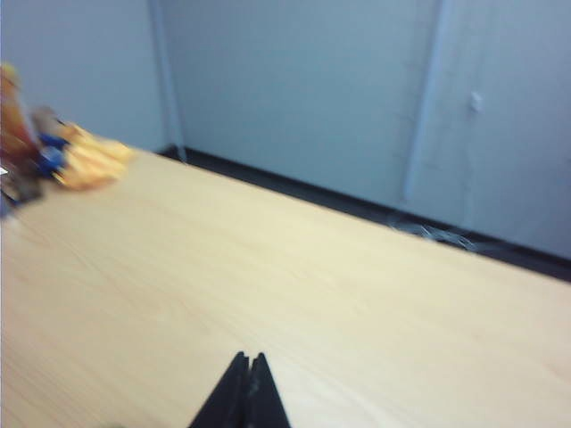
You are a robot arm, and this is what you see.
Looking through the camera, the surface at <268, 407> is about 8.0 cm away.
Looking through the camera, the surface at <476, 194> is about 210.6 cm away.
Looking through the camera, the surface at <211, 229> is about 81.1 cm away.
Looking through the camera, the surface at <160, 73> is about 283.1 cm away.
Looking through the camera, the surface at <202, 144> is about 305.8 cm away.
Looking through the camera, the surface at <44, 241> is about 77.5 cm away.
Measured from the camera, the surface at <93, 374> is 51.9 cm away.
The surface at <211, 229> and the surface at <268, 407> are 74.7 cm apart.
